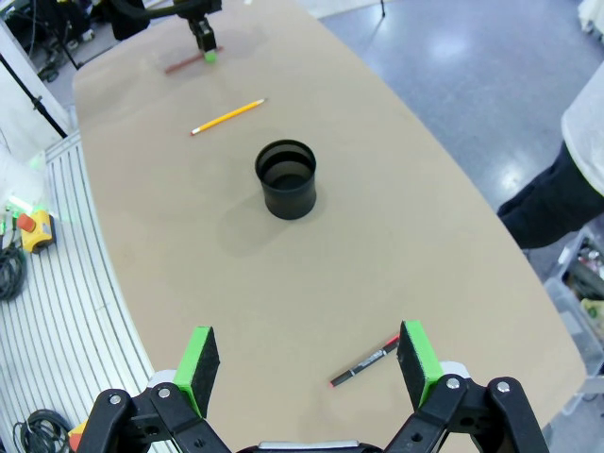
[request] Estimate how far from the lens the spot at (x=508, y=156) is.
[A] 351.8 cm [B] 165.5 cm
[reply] B
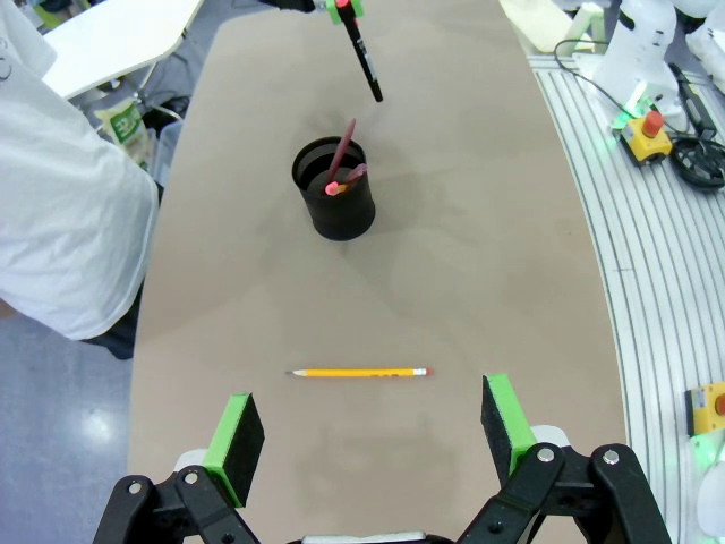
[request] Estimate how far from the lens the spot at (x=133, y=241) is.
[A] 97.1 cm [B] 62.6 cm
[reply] B
